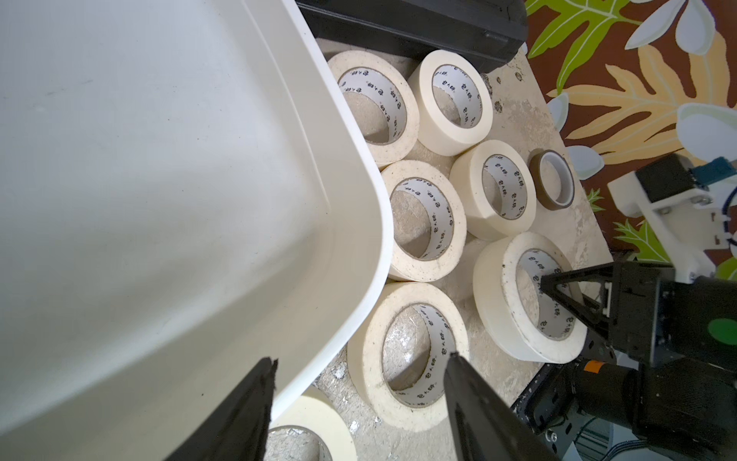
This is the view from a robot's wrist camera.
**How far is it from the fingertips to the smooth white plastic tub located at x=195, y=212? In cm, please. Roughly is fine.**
It's 19 centimetres.

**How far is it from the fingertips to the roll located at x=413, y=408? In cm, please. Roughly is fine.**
It's 16 centimetres.

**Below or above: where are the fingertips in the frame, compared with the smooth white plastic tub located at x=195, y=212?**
In the frame, the fingertips are below the smooth white plastic tub located at x=195, y=212.

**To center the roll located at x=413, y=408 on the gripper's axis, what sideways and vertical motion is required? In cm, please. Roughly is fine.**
It's 4 centimetres right and 14 centimetres down.

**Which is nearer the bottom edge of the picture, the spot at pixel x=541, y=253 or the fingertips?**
The fingertips are nearer the bottom of the picture than the spot at pixel x=541, y=253.

